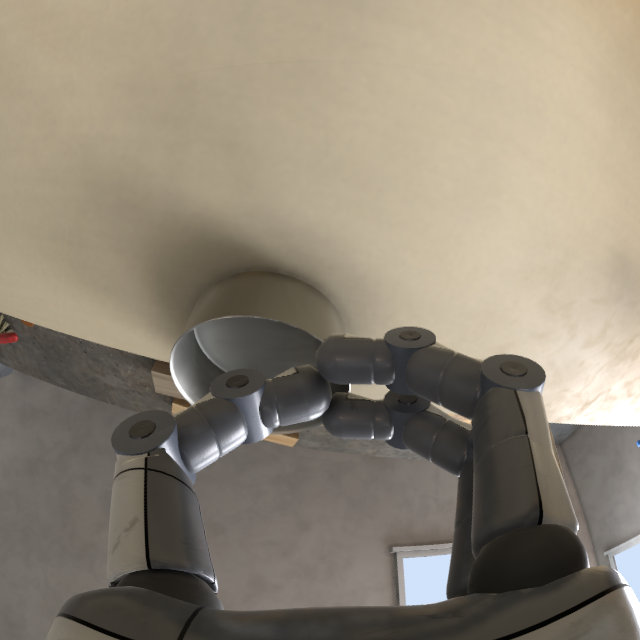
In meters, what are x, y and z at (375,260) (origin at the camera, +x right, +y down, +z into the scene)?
(0.030, -0.032, 0.174)

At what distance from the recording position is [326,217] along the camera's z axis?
158 mm

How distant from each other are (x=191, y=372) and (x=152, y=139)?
14.0 centimetres

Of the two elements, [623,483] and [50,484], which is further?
[623,483]

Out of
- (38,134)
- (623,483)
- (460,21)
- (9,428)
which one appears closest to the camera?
(460,21)

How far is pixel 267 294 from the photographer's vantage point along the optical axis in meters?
0.161

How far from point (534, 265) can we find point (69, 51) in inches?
11.27

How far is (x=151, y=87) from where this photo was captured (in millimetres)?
113

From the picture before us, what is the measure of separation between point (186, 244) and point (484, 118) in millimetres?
166

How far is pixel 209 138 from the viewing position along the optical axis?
132 millimetres

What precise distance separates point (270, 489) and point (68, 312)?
73.21 inches

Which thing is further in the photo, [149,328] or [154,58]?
[149,328]

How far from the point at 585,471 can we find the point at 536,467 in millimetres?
3427

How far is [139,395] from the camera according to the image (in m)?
0.688

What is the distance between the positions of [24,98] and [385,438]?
0.820ft

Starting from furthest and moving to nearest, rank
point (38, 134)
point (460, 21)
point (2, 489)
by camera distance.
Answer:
point (2, 489), point (38, 134), point (460, 21)

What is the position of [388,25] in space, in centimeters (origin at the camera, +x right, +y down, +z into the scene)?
(2.9, -12.3, 9.7)

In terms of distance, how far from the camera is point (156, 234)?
16.4 centimetres

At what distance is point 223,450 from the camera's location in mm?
89

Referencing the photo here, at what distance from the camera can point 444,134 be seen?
0.128 meters

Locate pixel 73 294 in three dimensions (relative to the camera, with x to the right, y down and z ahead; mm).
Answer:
(-176, -18, 191)

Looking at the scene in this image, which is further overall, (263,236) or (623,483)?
(623,483)

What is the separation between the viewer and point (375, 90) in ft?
0.386
